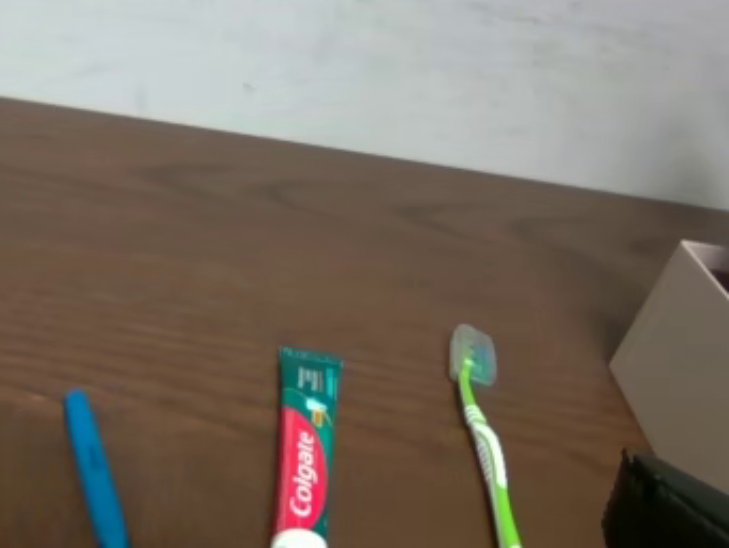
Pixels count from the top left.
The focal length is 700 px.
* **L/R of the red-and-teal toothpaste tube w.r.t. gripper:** Right.
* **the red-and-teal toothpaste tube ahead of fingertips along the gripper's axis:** 0.22 m.
